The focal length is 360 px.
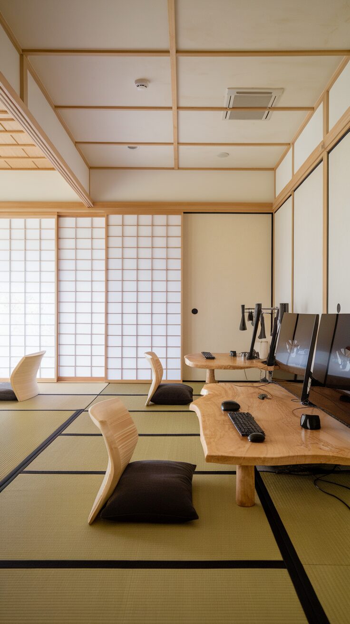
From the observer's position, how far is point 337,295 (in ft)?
9.67

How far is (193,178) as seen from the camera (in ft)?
17.9

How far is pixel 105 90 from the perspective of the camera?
3357mm

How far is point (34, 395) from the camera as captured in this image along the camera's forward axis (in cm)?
451

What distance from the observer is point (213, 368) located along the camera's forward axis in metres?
3.66

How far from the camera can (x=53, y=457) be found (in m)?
2.67

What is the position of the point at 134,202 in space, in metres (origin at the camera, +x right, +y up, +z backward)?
(-0.60, 1.65, -5.46)

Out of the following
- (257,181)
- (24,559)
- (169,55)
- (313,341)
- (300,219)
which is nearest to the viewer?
(24,559)

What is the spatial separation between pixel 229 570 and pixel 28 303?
4933 mm

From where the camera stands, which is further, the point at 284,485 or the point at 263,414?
the point at 284,485

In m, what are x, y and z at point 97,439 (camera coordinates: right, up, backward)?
(-0.65, -1.07, -3.03)

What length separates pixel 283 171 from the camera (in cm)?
487

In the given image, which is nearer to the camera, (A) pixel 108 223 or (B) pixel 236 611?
(B) pixel 236 611

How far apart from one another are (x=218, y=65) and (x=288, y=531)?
11.0 ft

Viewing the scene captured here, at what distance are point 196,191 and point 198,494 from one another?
14.5ft

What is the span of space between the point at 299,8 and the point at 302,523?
3144mm

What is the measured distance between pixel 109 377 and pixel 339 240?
3.78 meters

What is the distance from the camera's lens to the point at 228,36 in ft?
8.75

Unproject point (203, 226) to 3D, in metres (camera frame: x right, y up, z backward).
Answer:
(0.44, 1.29, -5.50)

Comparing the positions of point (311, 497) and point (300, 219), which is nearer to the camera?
point (311, 497)

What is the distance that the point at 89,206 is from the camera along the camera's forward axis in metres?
5.40

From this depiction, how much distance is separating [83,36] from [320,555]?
354 centimetres

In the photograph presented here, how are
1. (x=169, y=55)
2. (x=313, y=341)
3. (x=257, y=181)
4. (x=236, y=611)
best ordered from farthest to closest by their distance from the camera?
(x=257, y=181)
(x=169, y=55)
(x=313, y=341)
(x=236, y=611)
